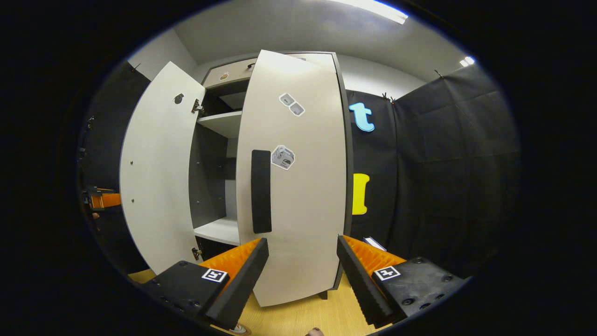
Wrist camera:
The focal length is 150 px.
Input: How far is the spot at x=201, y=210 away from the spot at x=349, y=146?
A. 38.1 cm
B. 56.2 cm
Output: B.
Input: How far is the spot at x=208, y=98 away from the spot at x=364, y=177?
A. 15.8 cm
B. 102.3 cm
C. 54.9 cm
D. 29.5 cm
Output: B.
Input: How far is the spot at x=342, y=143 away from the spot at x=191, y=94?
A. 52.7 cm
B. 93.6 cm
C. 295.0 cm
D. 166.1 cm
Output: A.
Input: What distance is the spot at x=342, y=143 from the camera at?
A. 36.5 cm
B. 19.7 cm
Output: A.
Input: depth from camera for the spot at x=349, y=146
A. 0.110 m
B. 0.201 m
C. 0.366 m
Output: C.
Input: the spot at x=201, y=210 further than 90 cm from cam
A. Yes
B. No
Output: B.
